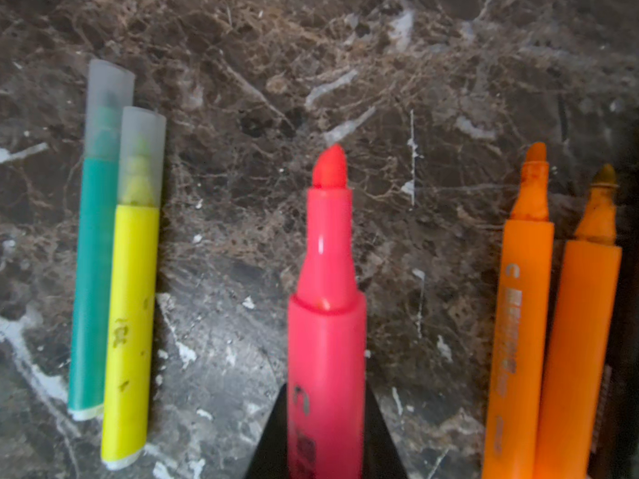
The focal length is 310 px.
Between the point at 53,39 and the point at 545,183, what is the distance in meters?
0.21

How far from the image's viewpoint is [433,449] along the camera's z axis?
124 millimetres

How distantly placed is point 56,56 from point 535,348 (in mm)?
222

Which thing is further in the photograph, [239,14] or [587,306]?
[239,14]

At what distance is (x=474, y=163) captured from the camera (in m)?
0.12

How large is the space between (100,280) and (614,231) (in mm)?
190

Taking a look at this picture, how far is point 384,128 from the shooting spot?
11.9 centimetres

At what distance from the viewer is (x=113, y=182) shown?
0.12m

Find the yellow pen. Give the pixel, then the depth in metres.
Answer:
(130, 332), 0.123 metres

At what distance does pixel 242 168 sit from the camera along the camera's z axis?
0.13 m

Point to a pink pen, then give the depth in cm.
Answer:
(327, 256), 6.6 cm

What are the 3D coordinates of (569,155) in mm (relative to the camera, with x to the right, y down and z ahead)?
(94, -30, 112)

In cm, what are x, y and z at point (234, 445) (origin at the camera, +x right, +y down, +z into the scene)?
(-3.5, 8.0, 13.4)

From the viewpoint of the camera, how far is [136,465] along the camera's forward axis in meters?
0.14

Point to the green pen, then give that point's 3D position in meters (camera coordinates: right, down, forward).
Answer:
(94, 284), at (-0.089, 0.016, 0.125)

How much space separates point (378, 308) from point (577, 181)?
0.09 meters

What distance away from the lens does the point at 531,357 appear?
0.11 m

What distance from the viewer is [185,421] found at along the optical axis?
0.14 metres

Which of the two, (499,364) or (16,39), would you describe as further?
(16,39)
